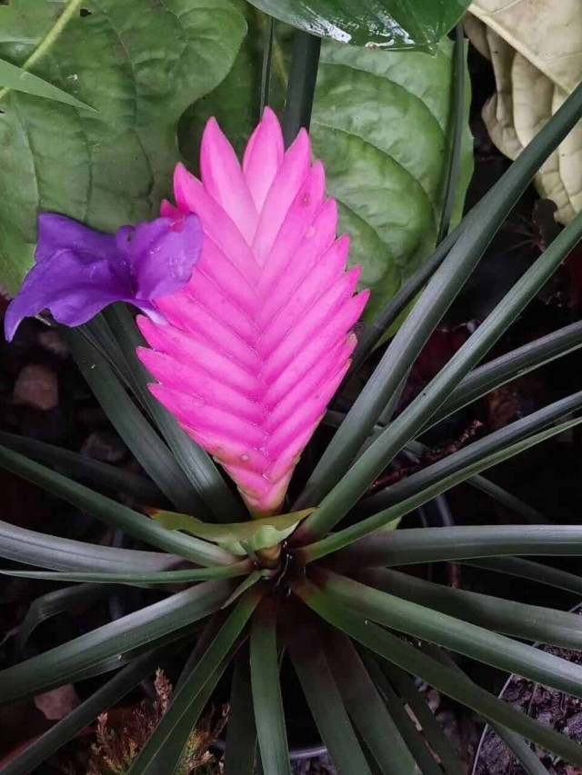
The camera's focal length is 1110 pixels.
[INFO] the pink flower spike seen at (255,312) grasp width: 5.7 centimetres
[INFO] the pink flower spike seen at (255,312) longest dimension: 10.6 centimetres
[INFO] more distant: the pink flower spike seen at (255,312) or the heart-shaped leaf seen at (367,146): the heart-shaped leaf
[INFO] the pink flower spike seen at (255,312) → the heart-shaped leaf seen at (367,146) length: 12.9 centimetres
